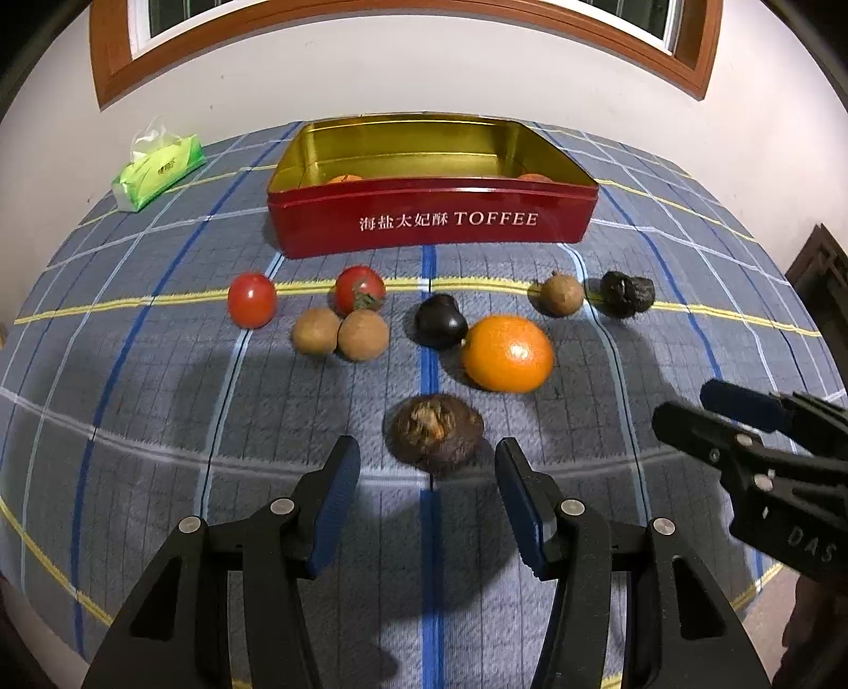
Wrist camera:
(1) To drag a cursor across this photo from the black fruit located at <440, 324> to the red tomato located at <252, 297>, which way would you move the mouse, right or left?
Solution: Left
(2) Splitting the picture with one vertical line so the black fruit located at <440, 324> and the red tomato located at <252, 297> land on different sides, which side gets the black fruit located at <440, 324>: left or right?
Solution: Right
